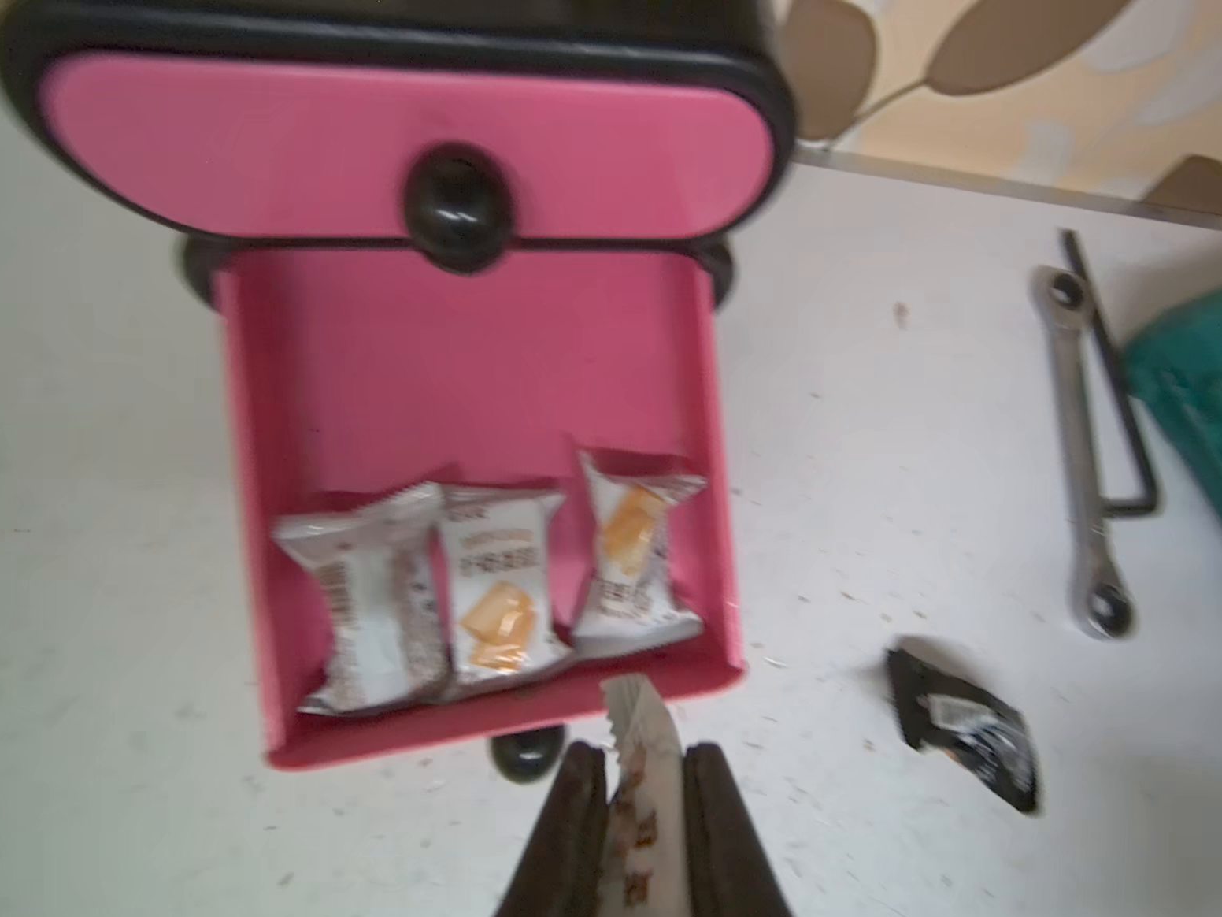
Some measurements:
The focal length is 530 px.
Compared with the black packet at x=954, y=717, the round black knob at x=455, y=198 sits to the left in the photo.
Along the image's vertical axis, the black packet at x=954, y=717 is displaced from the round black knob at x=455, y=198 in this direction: down.
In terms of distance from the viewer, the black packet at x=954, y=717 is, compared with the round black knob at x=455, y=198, farther.
